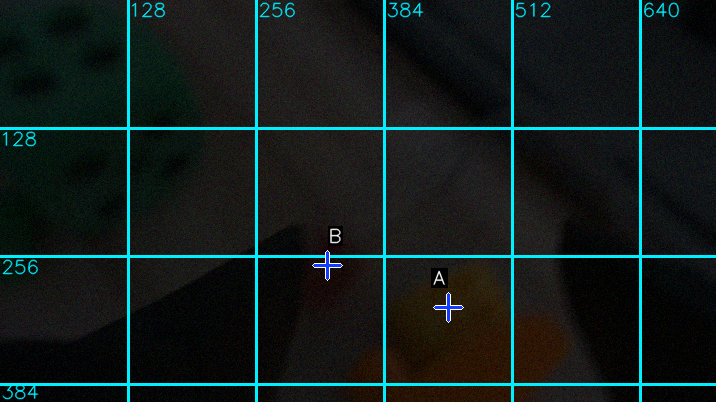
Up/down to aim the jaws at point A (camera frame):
down
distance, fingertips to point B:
13.5 cm
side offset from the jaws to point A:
right 1.3 cm
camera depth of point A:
20.9 cm
